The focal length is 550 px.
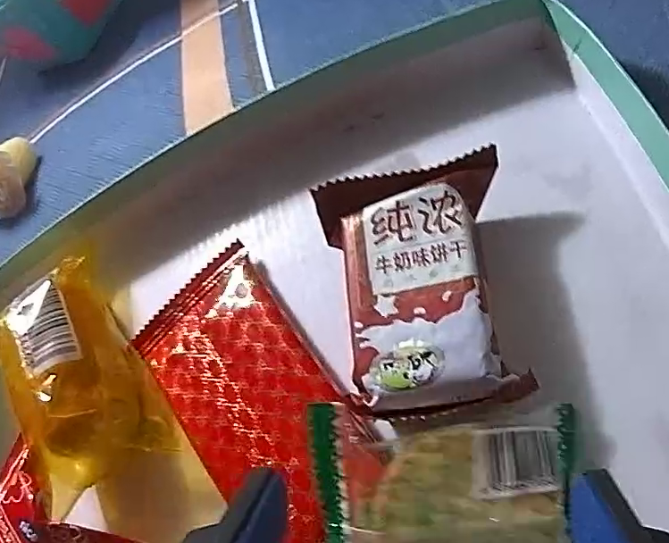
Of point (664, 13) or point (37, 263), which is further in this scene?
point (37, 263)

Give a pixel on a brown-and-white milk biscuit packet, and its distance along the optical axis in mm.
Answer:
[423,300], 151 mm

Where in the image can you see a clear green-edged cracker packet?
(459, 523)

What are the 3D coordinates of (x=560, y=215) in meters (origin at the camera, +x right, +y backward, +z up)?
(0.074, -0.172, 0.020)

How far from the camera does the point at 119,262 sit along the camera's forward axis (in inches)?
9.35

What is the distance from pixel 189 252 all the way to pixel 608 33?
19.5 cm

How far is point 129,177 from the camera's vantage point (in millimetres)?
217

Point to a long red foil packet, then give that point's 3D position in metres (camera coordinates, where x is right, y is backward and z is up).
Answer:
(236, 380), at (-0.034, -0.182, -0.036)

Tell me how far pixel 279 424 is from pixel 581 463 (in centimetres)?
9.4

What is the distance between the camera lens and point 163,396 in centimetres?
19.5

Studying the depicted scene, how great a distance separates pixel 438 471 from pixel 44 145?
305mm

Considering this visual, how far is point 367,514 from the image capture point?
0.129 m

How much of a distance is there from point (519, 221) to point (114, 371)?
0.153 meters

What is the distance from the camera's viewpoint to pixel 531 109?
191 mm

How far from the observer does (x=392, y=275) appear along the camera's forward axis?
0.158m

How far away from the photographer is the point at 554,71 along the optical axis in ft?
0.630

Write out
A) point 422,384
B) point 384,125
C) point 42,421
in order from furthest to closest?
point 384,125 > point 42,421 > point 422,384

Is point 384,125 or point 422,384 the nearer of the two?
point 422,384

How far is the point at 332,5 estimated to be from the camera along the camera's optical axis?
25.3 cm

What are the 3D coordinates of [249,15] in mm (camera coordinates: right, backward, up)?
(-49, -274, 138)
